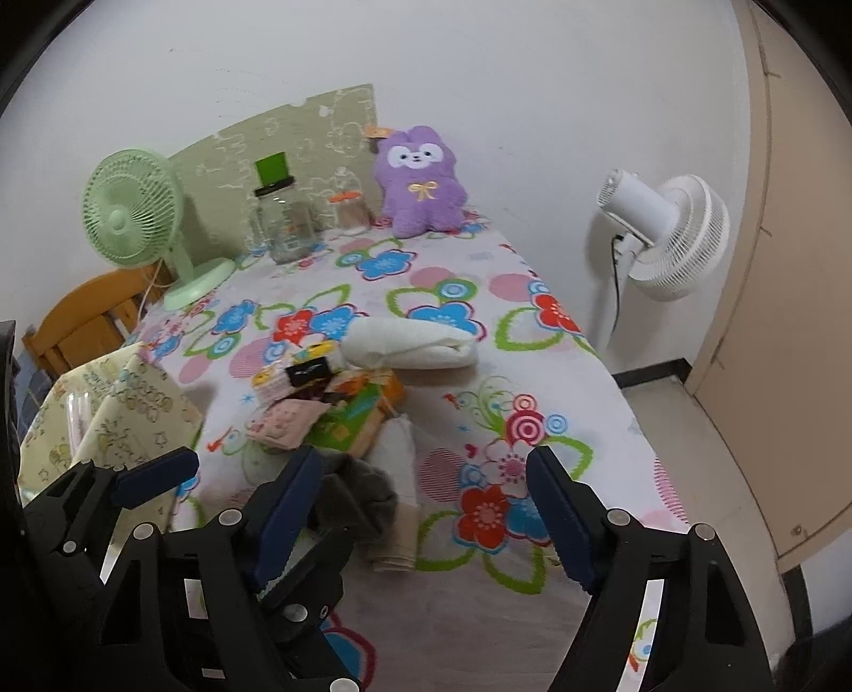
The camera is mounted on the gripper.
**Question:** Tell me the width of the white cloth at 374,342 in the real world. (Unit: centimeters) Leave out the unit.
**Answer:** 3.2

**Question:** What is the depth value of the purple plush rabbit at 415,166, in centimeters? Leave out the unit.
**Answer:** 45.2

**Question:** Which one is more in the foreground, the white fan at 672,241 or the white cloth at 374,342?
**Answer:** white cloth

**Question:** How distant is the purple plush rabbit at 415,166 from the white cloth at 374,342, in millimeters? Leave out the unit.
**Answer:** 387

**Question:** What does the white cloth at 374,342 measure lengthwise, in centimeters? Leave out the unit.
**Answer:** 8.6

